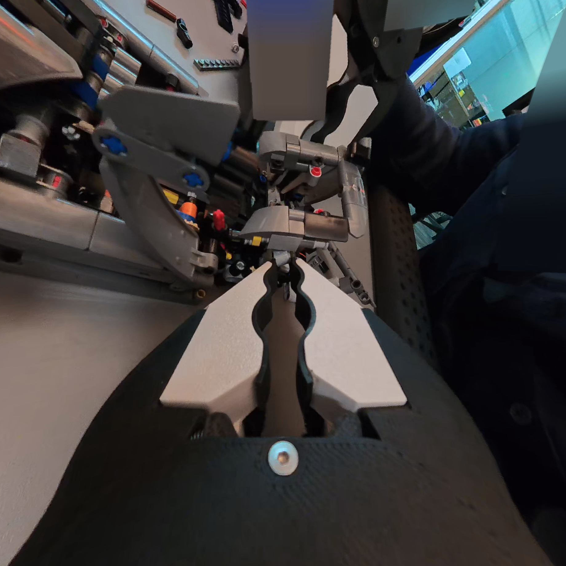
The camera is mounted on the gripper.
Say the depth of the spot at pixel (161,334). It's 12.7 cm away.
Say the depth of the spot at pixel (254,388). It's 6.9 cm away.
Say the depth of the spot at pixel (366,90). It's 18.4 cm away.
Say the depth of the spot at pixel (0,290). It's 9.7 cm away.
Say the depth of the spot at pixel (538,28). It's 323.9 cm away.
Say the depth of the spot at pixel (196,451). It's 5.0 cm away.
